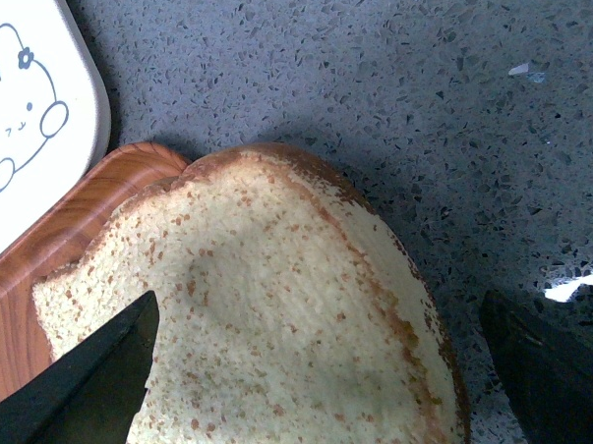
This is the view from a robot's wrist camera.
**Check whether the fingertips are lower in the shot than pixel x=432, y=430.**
No.

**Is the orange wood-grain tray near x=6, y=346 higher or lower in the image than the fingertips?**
The orange wood-grain tray near x=6, y=346 is lower in the image.

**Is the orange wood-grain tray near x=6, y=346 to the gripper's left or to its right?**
Looks like left.

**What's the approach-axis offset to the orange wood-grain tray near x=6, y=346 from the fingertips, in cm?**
6.0 cm in the pointing direction.

